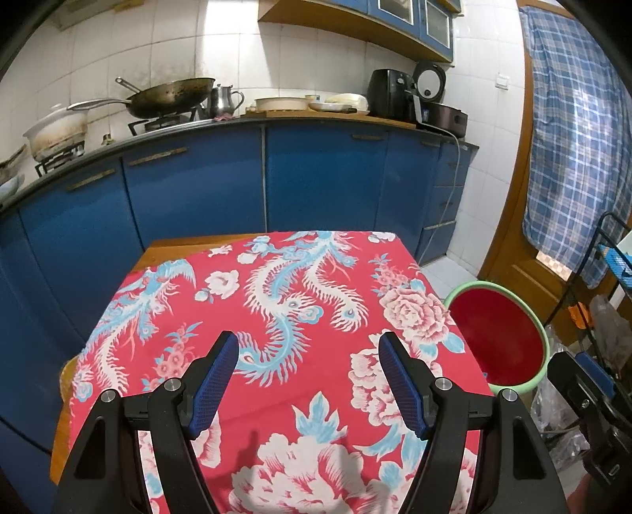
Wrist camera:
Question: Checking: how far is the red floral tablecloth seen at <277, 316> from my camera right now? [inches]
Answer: ~12.9 inches.

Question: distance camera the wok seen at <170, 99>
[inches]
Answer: ~19.2 inches.

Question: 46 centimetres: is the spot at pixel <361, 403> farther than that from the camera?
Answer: No.

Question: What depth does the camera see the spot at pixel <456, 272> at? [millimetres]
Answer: ~1373 millimetres.

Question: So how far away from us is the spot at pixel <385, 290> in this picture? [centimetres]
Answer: ~37.8 centimetres.

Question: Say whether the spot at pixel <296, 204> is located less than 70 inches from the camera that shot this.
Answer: Yes.

